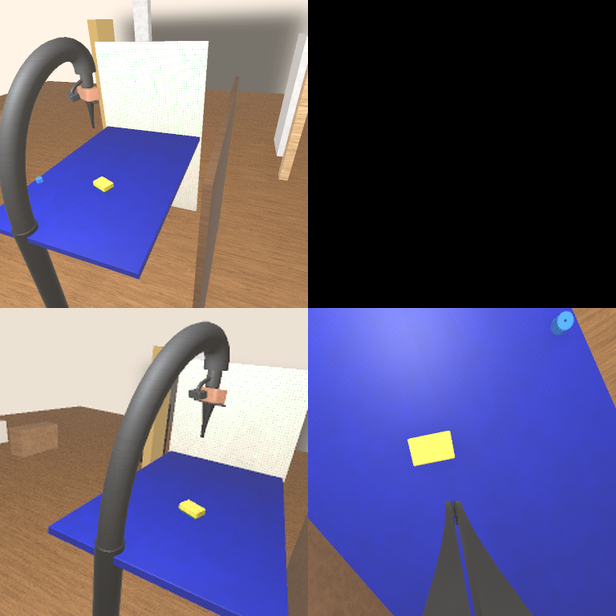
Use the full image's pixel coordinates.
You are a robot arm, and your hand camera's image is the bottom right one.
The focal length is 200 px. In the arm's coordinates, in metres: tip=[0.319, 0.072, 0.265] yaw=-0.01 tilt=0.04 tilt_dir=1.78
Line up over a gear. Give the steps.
Gear: at (562, 323)
Going straight down, the gripper lands at: (443, 452)
Gap right in the image ~ 0.221 m
Gap up in the image ~ 0.228 m
Image right, in the arm's axes = (cos(yaw), sin(yaw)) = (cos(-0.01), sin(-0.01)) = (1.000, -0.010)
Image up, in the arm's axes = (-sin(yaw), cos(yaw)) = (0.010, 1.000)
Move = gap right * image right + gap up * image up = 0.221 * (1.000, -0.010) + 0.228 * (0.010, 1.000) = (0.223, 0.226) m
Goal = tip + move = (0.319, 0.072) + (0.223, 0.226) = (0.542, 0.298) m
Length of the move = sqrt(0.223**2 + 0.226**2) = 0.317 m
Lined up before moving (within 0.02 m)? 0.317 >= 0.02, so no
